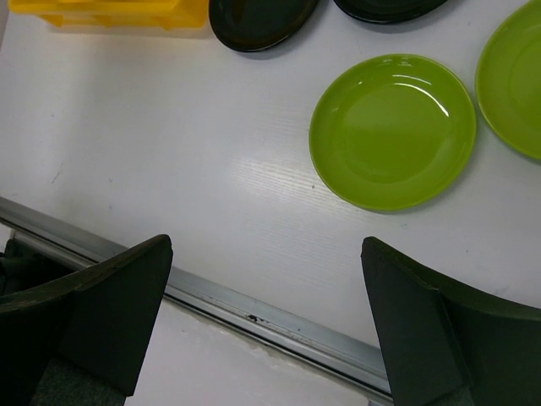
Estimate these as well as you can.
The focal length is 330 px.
If this image were split down the middle into two tiles, which tile would hold the lime green plate at (393, 127), right or left?
Answer: right
If the robot turned its wrist camera as little as possible so that the lime green plate at (393, 127) just slipped out of view, would it turn right or left?
Answer: left
